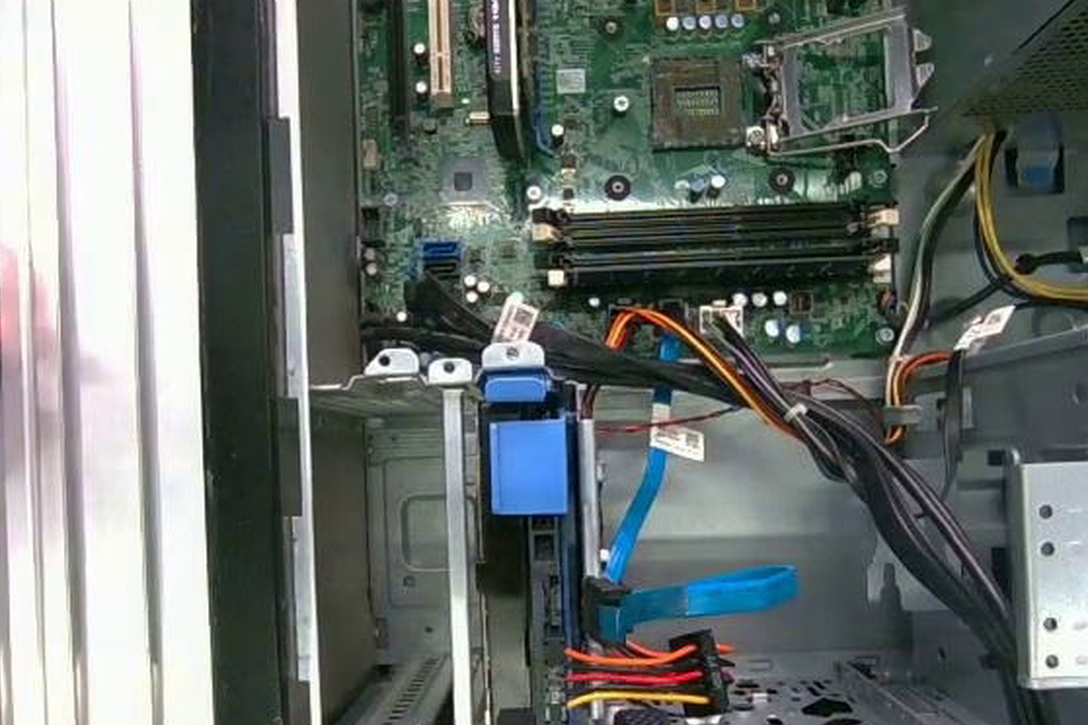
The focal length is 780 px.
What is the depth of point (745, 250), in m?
0.35
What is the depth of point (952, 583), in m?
0.24
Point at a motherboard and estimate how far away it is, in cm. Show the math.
Location: (591, 145)
Endpoints: (361, 164), (893, 164)
Apparent size = 893 - 361 = 532 px
Actual size ~ 24.6 cm
Depth = focal length * actual size / apparent size = 780 * 24.6 / 532 = 36.1 cm
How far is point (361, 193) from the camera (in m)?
0.36
